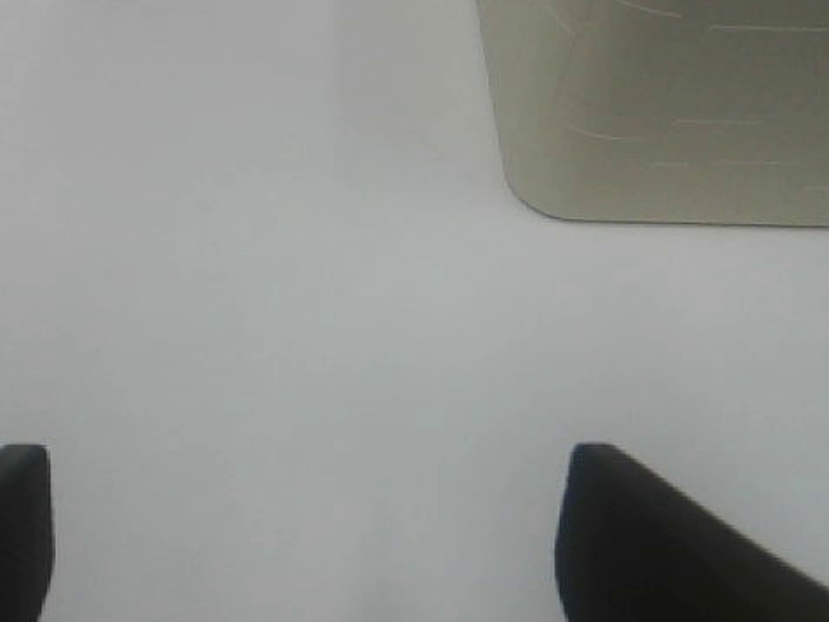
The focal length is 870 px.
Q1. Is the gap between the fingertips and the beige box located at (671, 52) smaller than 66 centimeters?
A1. yes

